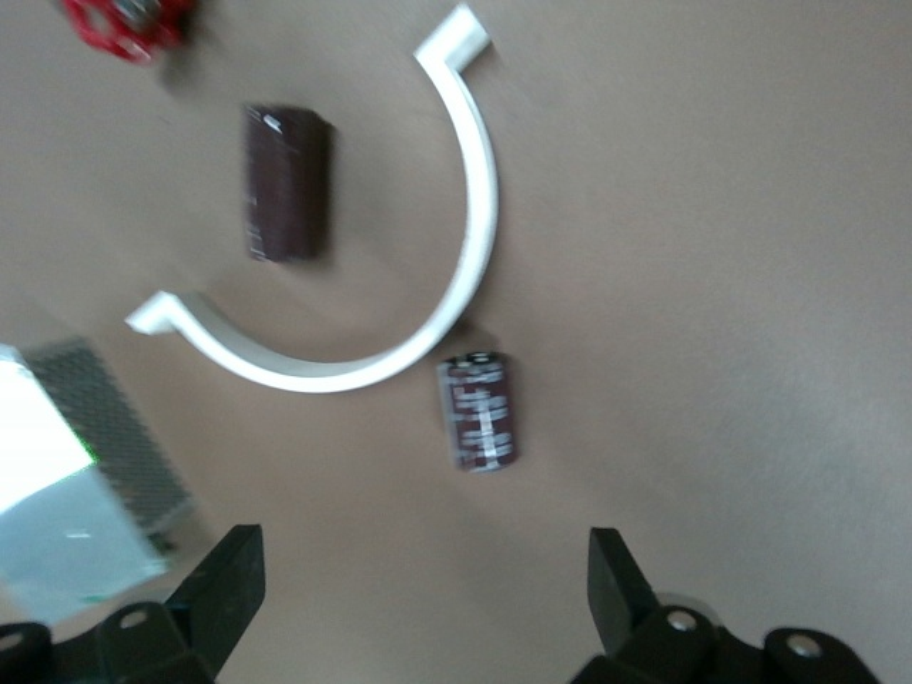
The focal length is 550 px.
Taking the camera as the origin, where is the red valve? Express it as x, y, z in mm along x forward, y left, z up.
208, 128, 124

